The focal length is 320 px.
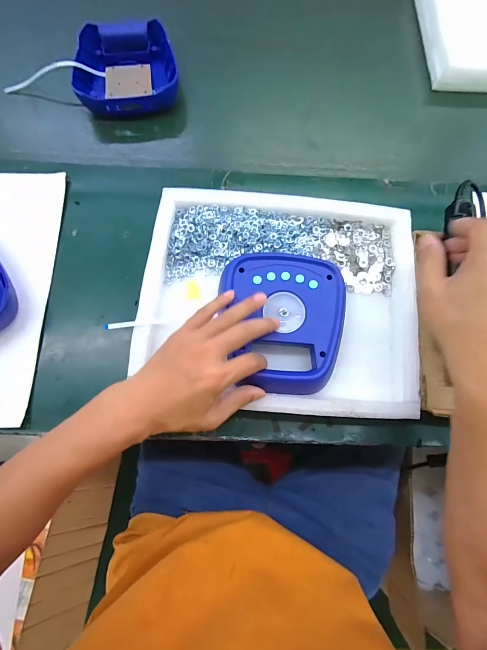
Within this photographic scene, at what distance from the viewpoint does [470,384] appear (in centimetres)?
29.6

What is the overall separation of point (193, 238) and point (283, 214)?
133mm

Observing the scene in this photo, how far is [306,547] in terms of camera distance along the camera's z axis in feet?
1.498

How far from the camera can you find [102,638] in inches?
10.42

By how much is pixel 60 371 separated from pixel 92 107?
17.02 inches

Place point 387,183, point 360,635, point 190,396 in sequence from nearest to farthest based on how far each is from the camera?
point 190,396 → point 360,635 → point 387,183

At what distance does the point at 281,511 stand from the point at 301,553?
80 millimetres

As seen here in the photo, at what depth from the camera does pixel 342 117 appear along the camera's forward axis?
1.921 ft

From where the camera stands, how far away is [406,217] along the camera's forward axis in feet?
1.468

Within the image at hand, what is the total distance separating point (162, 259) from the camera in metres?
0.432

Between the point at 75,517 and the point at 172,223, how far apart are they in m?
0.753

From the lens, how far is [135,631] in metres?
0.276

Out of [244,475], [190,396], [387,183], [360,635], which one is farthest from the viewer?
[244,475]

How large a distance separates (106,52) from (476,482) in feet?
2.648

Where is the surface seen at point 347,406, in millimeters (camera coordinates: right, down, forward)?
(124, 96, 375)

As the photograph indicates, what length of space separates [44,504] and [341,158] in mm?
628

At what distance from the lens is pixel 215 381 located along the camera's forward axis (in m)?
0.311

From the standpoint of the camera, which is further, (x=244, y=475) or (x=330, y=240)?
(x=244, y=475)

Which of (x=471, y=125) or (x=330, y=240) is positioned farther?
(x=471, y=125)

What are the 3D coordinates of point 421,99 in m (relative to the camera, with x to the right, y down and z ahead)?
(0.327, -0.414, 0.581)

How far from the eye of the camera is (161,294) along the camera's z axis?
1.392 feet

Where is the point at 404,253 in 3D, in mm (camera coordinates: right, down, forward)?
(223, -99, 439)

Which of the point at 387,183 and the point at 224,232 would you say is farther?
the point at 387,183
